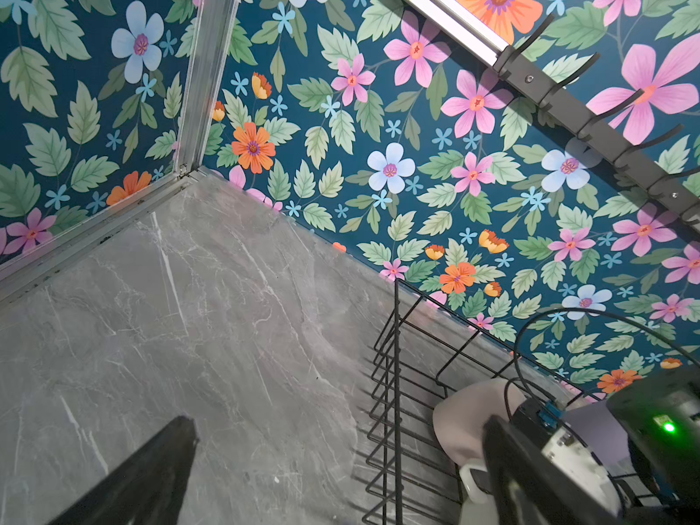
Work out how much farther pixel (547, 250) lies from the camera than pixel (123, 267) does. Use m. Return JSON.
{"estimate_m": 0.245}
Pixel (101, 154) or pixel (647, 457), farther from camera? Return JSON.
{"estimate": "pixel (101, 154)"}
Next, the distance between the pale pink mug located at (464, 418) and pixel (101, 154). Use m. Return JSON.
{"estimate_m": 0.589}
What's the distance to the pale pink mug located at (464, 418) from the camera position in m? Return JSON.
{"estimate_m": 0.369}
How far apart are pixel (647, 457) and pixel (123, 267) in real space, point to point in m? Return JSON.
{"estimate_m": 0.513}
